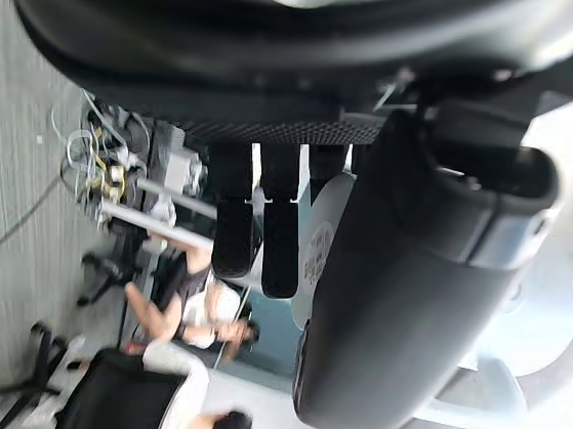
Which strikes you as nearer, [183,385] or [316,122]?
[316,122]

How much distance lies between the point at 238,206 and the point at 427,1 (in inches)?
3.92

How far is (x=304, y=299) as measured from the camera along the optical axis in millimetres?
116

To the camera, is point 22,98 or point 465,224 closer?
point 465,224

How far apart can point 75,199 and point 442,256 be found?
5.986 feet

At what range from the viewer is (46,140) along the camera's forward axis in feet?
4.144

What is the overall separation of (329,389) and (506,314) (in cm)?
8.3

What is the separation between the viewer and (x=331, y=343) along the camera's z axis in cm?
6.8

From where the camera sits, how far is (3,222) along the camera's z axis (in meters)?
1.193

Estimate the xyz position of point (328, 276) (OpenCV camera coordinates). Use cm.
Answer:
(1.0, 1.4, 6.7)

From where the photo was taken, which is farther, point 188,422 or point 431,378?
point 188,422

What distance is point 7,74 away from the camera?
39.87 inches

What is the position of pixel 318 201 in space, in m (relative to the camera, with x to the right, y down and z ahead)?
(0.013, -0.005, 0.126)

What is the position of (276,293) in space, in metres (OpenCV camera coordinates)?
(-0.004, 0.033, 0.125)

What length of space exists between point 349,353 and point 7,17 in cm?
133.1

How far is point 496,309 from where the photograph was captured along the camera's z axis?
5.5cm

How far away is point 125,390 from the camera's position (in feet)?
4.454

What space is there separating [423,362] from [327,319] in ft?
0.072

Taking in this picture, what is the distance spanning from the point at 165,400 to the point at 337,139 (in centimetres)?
155.8

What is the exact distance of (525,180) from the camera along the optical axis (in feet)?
0.163

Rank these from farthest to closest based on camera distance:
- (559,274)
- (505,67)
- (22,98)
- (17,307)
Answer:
(17,307), (22,98), (559,274), (505,67)

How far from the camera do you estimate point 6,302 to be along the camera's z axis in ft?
4.386

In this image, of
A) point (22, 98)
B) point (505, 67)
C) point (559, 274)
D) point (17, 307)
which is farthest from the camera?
point (17, 307)
